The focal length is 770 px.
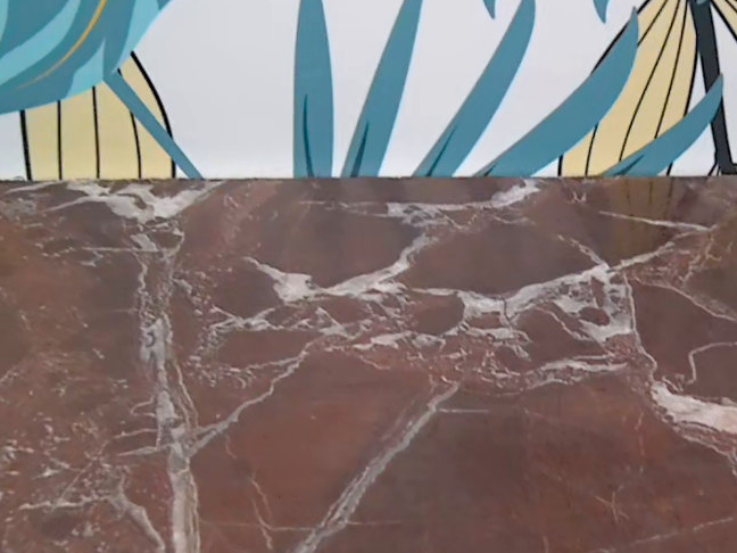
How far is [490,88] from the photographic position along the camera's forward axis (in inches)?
18.01

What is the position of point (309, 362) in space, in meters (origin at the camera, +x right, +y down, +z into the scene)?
(-0.021, 0.033, 0.324)

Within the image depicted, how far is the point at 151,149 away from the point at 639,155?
0.29 metres

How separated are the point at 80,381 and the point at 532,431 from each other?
173 mm

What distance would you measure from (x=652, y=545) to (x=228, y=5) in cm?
33.5

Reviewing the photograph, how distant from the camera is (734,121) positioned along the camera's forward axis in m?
0.46

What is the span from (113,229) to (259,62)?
4.59 inches

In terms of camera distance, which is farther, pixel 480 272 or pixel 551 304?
pixel 480 272

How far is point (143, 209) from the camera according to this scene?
0.42 m

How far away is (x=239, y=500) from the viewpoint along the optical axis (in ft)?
0.88

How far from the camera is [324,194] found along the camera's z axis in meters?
0.43

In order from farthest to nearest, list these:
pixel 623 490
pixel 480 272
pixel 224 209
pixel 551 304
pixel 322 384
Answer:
pixel 224 209 → pixel 480 272 → pixel 551 304 → pixel 322 384 → pixel 623 490

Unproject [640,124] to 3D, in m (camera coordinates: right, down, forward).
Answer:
(0.169, -0.088, 0.464)

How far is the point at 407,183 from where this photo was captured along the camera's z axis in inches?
17.28

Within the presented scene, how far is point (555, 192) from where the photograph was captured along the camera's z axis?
42.7 cm

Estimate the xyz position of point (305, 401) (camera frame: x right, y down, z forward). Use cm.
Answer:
(-2.2, 4.5, 30.6)

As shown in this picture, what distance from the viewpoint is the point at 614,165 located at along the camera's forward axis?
1.566ft

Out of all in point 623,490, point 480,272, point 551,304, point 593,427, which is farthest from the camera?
point 480,272

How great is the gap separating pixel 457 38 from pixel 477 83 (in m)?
0.03

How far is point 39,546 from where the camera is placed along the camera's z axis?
260 millimetres

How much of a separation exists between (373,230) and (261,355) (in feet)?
0.33

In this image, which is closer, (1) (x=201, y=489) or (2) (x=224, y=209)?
(1) (x=201, y=489)

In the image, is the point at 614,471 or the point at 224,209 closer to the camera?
the point at 614,471
